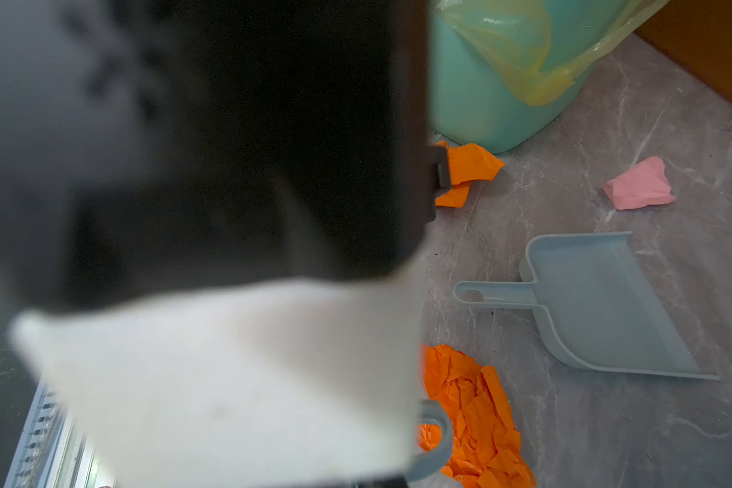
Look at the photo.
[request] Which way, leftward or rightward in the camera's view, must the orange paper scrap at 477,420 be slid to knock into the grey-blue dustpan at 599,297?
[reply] rightward
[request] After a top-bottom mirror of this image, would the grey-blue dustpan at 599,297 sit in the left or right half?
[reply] right
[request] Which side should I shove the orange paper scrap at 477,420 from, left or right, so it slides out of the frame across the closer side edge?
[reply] left
